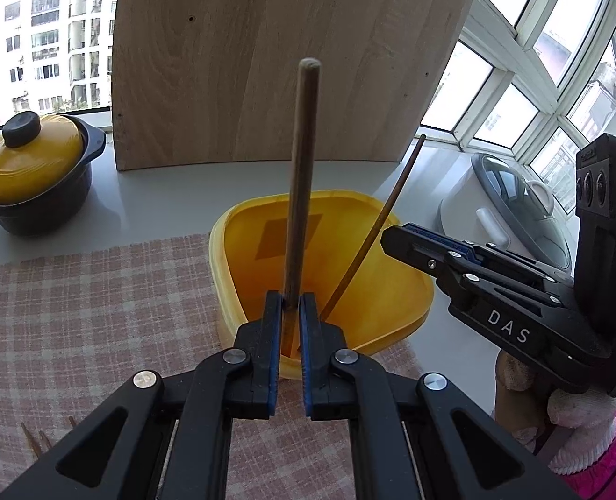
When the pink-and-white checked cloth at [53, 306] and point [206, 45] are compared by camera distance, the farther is point [206, 45].
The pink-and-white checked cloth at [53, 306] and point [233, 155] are 31.9 centimetres apart.
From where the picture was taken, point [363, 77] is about 38.5 centimetres away.
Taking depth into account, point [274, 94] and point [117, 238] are 27.6 centimetres apart.
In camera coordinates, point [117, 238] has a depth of 27.3 centimetres.
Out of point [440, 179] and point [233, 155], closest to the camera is point [233, 155].
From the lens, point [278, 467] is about 20.5 centimetres away.
